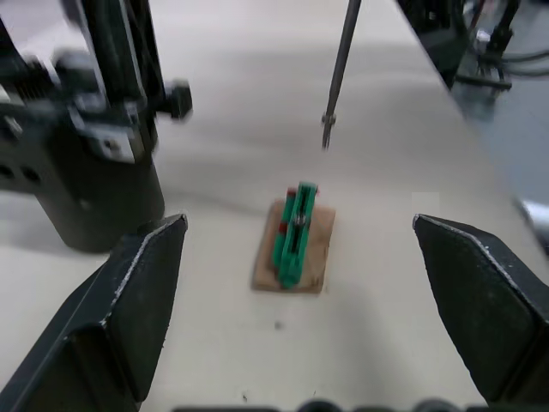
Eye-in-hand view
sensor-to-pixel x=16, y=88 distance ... 4.5 in
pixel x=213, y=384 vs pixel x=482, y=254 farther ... pixel x=213, y=384
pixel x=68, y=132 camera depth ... 4.2 in
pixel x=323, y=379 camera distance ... 4.5 in
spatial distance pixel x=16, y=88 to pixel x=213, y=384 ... 4.7 in
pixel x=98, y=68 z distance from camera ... 3.9 in
